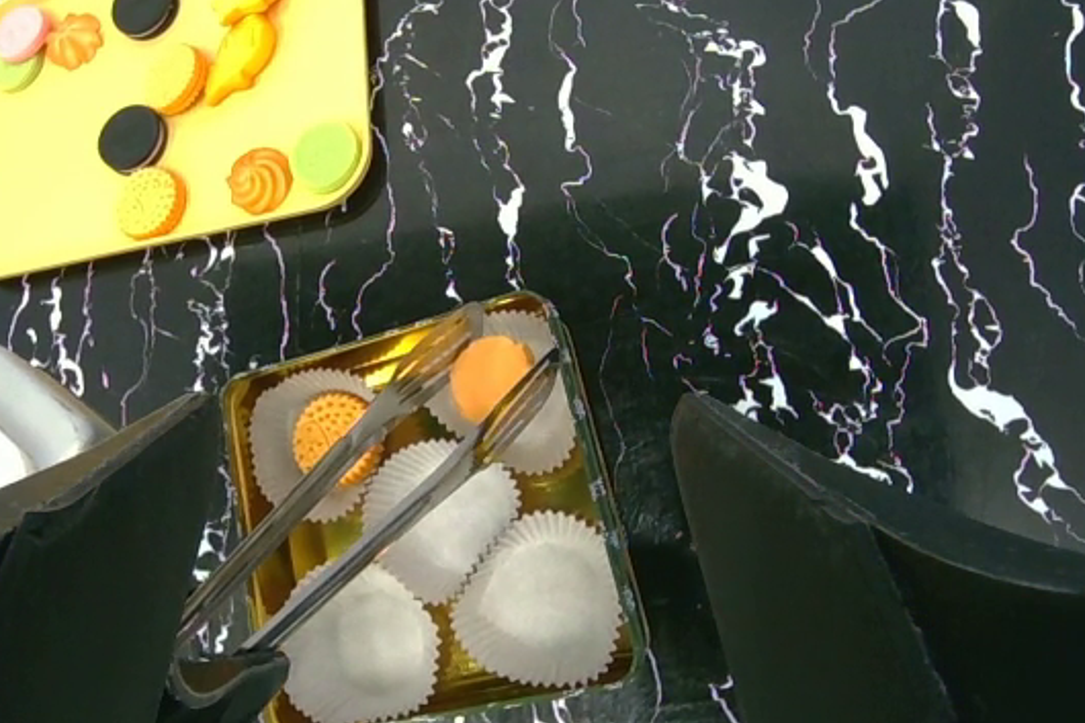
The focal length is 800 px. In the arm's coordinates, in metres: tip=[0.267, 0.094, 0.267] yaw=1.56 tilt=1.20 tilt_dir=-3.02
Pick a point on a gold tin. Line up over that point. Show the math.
Gold tin: at (578, 488)
Spot straight below the gripper: (606, 500)
Gap right in the picture ≈ -0.015 m
Gap up in the picture ≈ 0.008 m
Picture right, in the arm's axes = (cos(yaw), sin(yaw)) = (cos(1.56), sin(1.56)) = (0.011, 1.000)
Picture up, in the arm's axes = (-sin(yaw), cos(yaw)) = (-1.000, 0.011)
Move = gap right × picture right + gap up × picture up = -0.015 × (0.011, 1.000) + 0.008 × (-1.000, 0.011) = (-0.008, -0.015) m
Target = tip + move = (0.267, 0.094) + (-0.008, -0.015) = (0.259, 0.079) m
Distance to move = √((-0.008)² + (-0.015)²) = 0.017 m
Lined up before the move (within 0.02 m)? 0.017 < 0.02, so yes
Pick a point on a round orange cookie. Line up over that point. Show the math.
Round orange cookie: at (492, 363)
Spot straight below the gripper: (606, 500)
Gap right in the picture ≈ -0.050 m
Gap up in the picture ≈ 0.064 m
Picture right, in the arm's axes = (cos(yaw), sin(yaw)) = (cos(1.56), sin(1.56)) = (0.011, 1.000)
Picture up, in the arm's axes = (-sin(yaw), cos(yaw)) = (-1.000, 0.011)
Move = gap right × picture right + gap up × picture up = -0.050 × (0.011, 1.000) + 0.064 × (-1.000, 0.011) = (-0.065, -0.049) m
Target = tip + move = (0.267, 0.094) + (-0.065, -0.049) = (0.202, 0.045) m
Distance to move = √((-0.065)² + (-0.049)²) = 0.081 m
Lined up before the move (within 0.02 m)? 0.081 ≥ 0.02, so no
